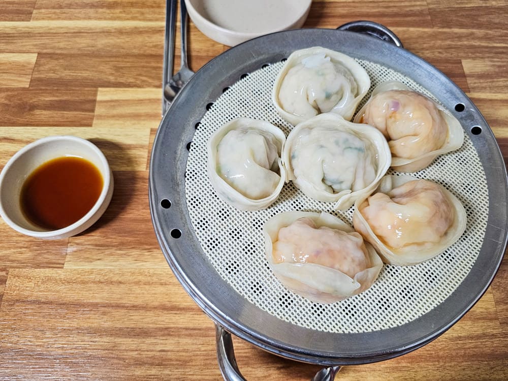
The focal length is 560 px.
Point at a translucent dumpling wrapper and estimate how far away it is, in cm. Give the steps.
Position in the image: (319, 256)
Endpoints: (263, 231), (375, 279)
Apparent size = sqrt((375 - 263)^2 + (279 - 231)^2) = 122 px
Physical size: about 7.1 cm
Distance = focal length * physical size / apparent size = 560 * 7.1 / 122 = 32.6 cm
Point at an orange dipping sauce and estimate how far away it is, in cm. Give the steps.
Position in the image: (61, 191)
Endpoints: (24, 214), (98, 170)
Apparent size = sqrt((98 - 24)^2 + (214 - 170)^2) = 86 px
Physical size: about 6.5 cm
Distance = focal length * physical size / apparent size = 560 * 6.5 / 86 = 42.3 cm
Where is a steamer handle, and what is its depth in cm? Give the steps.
Position in the image: (373, 31)
Endpoints: (340, 25), (402, 42)
Apparent size = sqrt((402 - 340)^2 + (42 - 25)^2) = 64 px
Physical size: about 4.9 cm
Distance = focal length * physical size / apparent size = 560 * 4.9 / 64 = 42.9 cm
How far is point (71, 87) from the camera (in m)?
0.49
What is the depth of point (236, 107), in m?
0.37
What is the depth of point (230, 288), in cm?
32.8
